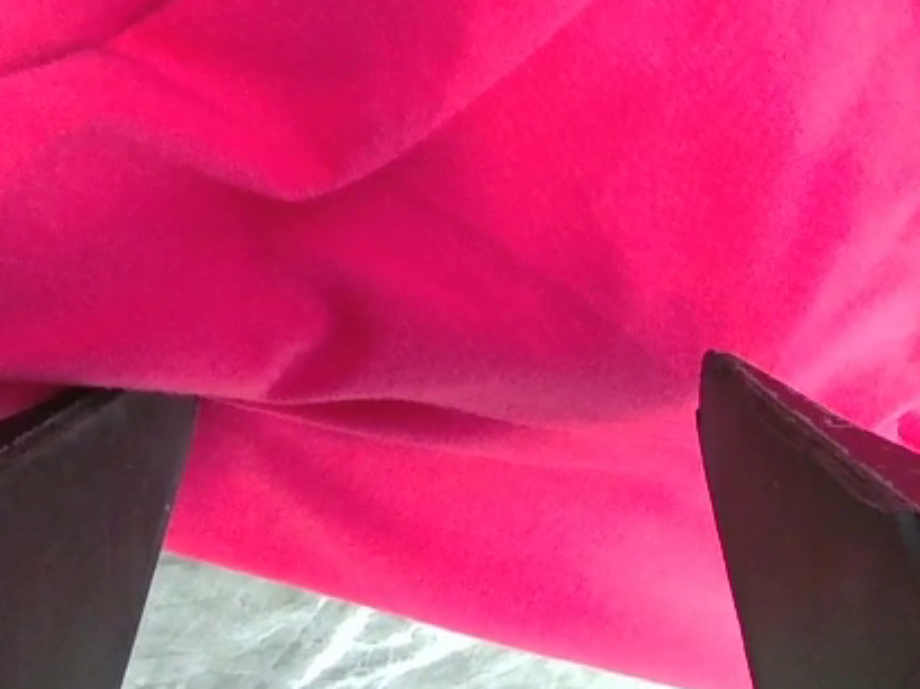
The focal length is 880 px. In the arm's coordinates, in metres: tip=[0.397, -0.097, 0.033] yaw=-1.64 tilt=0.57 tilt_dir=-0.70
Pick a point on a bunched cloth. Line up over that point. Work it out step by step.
Bunched cloth: pixel (439, 168)
Going straight down, the gripper lands at: (443, 366)
Offset right in the image ≈ 0.002 m
Offset up in the image ≈ 0.033 m
Image right, in the arm's axes = (cos(yaw), sin(yaw)) = (cos(-1.64), sin(-1.64)) = (-0.069, -0.998)
Image up, in the arm's axes = (-sin(yaw), cos(yaw)) = (0.998, -0.069)
Move = offset right × image right + offset up × image up = 0.002 × (-0.069, -0.998) + 0.033 × (0.998, -0.069) = (0.033, -0.004) m
Goal = tip + move = (0.397, -0.097) + (0.033, -0.004) = (0.430, -0.101) m
Length of the move = √(0.033² + (-0.004)²) = 0.033 m
Lined up before moving (within 0.02 m)? 0.033 ≥ 0.02, so no
